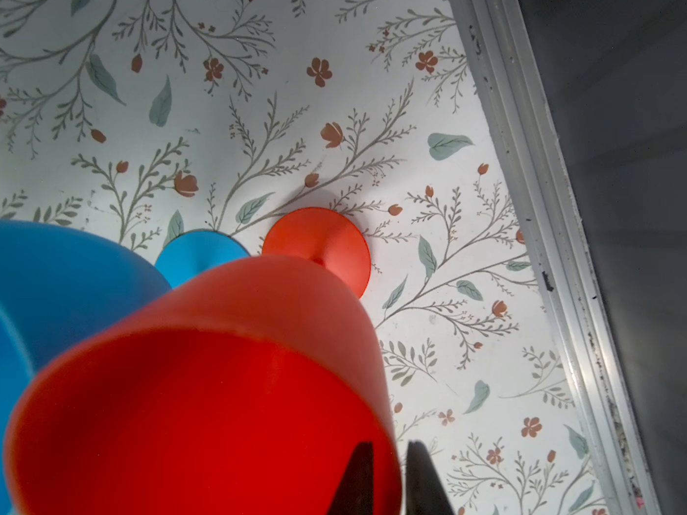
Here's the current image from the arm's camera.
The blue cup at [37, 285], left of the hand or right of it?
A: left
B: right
A
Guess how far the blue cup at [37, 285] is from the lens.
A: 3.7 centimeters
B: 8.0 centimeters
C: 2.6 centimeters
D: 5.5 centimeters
B
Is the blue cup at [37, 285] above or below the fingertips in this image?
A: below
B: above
B
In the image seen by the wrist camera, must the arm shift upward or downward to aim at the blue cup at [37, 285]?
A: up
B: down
A
